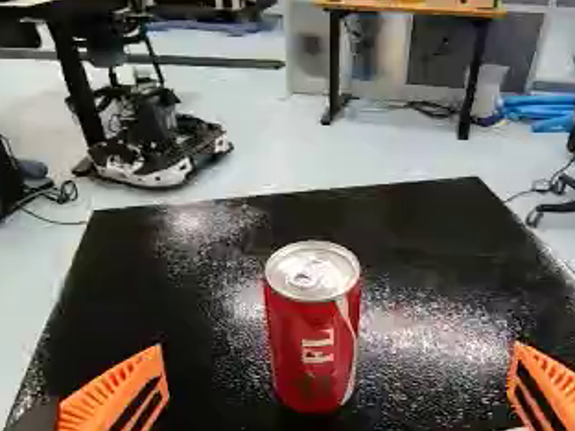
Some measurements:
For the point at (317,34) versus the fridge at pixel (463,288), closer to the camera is the fridge at pixel (463,288).
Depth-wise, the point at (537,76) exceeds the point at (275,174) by 0.6 m.
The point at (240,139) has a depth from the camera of 2.8 m.
